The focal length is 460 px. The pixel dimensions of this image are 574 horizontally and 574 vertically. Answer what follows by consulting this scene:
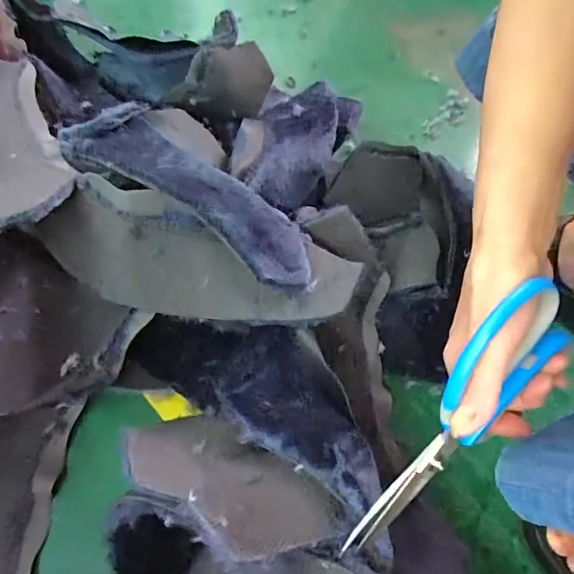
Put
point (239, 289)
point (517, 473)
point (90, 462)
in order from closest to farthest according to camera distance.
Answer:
point (517, 473) → point (239, 289) → point (90, 462)

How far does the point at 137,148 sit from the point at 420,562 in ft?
1.519

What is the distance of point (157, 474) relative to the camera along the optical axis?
335 mm

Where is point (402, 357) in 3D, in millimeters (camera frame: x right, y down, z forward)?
(126, 76, 496)

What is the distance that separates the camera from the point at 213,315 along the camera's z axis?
39.1 centimetres

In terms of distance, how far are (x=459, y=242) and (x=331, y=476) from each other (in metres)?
0.304

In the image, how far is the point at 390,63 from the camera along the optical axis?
737 mm

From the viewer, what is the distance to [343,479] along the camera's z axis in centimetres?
29.1

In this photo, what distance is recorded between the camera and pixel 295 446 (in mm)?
307

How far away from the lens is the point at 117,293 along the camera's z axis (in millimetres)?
392

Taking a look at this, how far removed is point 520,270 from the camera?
24.9 centimetres

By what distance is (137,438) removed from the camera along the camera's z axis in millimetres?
356

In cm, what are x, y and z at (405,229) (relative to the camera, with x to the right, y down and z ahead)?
(14.4, -7.0, 55.4)

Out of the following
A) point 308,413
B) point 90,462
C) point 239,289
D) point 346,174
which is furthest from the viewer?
point 346,174

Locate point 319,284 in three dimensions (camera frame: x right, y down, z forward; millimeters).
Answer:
(28, -2, 392)

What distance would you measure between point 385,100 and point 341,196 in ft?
0.736

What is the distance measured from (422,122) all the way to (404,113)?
0.030 metres

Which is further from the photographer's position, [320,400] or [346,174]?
[346,174]

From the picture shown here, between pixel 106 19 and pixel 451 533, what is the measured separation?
89.6 cm

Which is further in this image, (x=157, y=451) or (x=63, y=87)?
(x=63, y=87)

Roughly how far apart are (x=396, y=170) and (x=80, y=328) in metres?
0.381

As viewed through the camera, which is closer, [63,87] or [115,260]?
[115,260]

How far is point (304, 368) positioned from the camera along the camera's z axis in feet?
1.240
